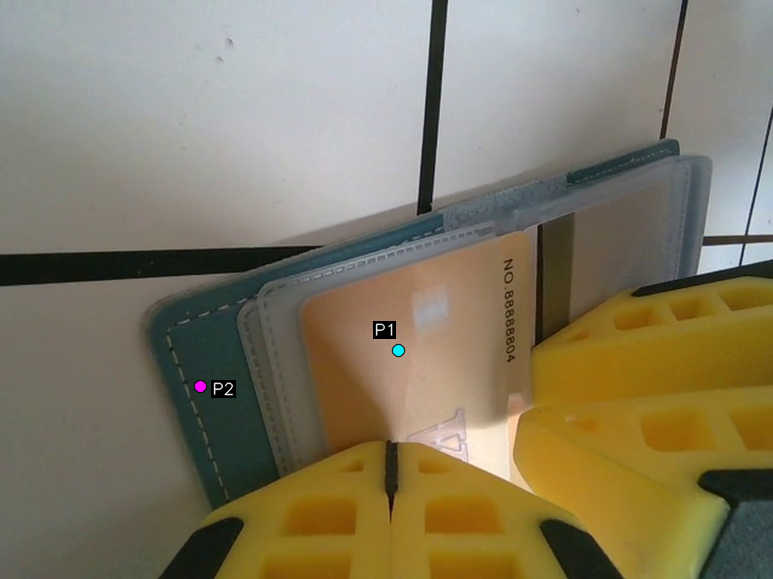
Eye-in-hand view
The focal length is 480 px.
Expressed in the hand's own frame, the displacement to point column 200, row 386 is 1.2 inches left, 1.0 inches up and 0.3 inches back.
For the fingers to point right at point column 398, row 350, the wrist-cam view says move up.
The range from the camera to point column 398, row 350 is 3.6 inches.
